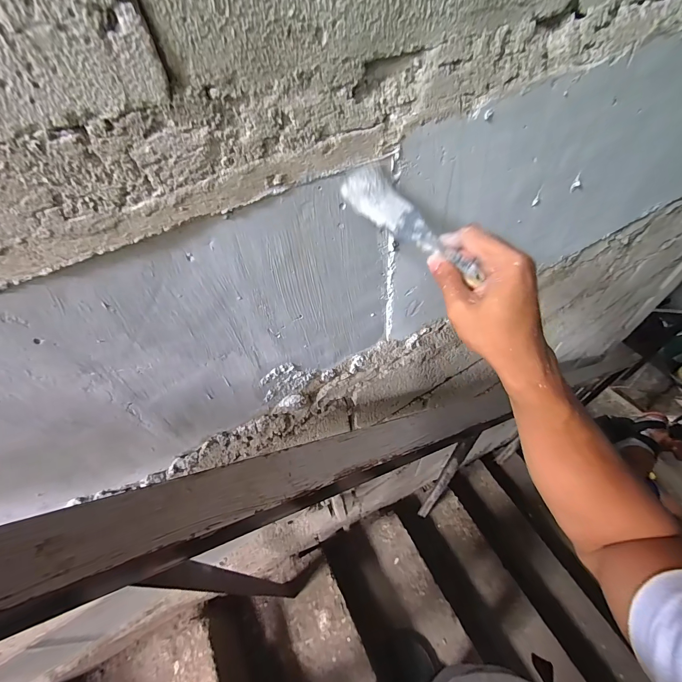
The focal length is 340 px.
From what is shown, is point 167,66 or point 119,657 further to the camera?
point 119,657

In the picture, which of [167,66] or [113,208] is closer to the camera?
[167,66]

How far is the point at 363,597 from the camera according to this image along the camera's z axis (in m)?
1.177

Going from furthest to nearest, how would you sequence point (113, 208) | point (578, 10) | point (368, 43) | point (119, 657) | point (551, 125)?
1. point (119, 657)
2. point (551, 125)
3. point (578, 10)
4. point (368, 43)
5. point (113, 208)

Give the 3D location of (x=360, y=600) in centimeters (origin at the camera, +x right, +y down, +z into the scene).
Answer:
(6.8, 90.1, 117.1)

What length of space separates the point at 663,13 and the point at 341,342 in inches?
20.91

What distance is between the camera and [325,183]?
30.4 centimetres

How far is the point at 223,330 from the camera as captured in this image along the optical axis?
36.1 centimetres

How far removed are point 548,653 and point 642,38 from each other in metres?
1.724

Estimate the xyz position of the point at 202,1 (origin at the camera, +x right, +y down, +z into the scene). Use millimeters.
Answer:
(-81, -199, 198)

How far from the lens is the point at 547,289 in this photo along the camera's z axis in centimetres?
73.8

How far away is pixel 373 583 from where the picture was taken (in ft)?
3.954

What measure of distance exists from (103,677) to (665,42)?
4.902 feet

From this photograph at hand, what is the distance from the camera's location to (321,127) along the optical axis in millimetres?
273

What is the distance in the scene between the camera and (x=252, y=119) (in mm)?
248

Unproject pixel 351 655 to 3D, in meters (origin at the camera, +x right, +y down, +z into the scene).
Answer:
(0.029, 0.864, 0.925)

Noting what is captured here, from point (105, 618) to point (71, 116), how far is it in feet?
2.725

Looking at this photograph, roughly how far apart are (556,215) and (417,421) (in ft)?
1.301

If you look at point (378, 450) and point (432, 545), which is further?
point (432, 545)

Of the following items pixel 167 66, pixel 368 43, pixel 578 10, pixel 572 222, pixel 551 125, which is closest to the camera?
pixel 167 66

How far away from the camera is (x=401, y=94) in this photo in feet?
0.977

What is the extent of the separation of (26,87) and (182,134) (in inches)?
3.09

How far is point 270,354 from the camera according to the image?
424 mm
